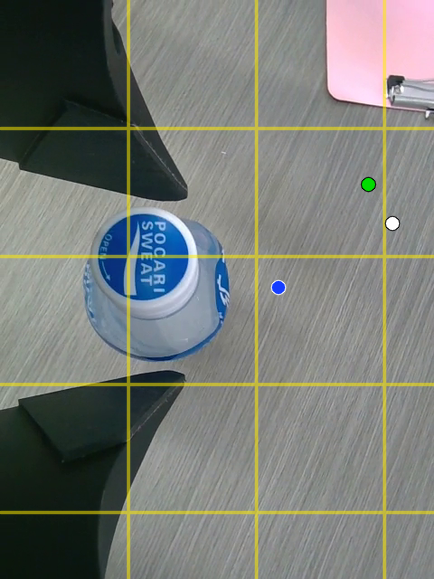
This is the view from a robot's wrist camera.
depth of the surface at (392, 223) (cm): 33
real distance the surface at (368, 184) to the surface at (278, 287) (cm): 13
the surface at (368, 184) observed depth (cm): 33
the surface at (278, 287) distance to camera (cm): 31
